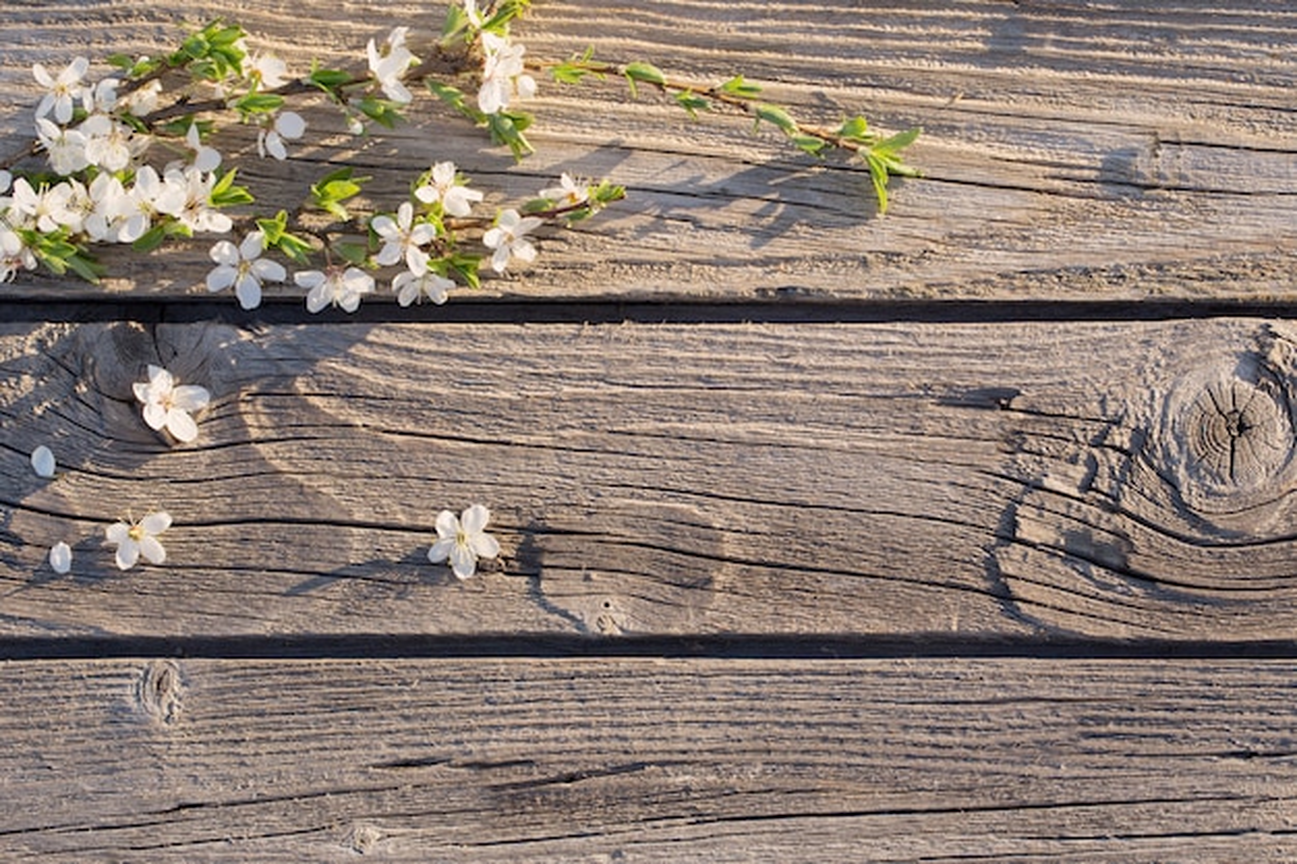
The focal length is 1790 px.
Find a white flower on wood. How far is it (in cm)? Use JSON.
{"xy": [170, 405], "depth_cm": 57.0}
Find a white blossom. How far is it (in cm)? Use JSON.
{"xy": [243, 270], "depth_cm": 56.5}
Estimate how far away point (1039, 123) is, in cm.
59.3
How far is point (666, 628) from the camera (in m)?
0.584
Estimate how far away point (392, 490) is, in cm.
58.3
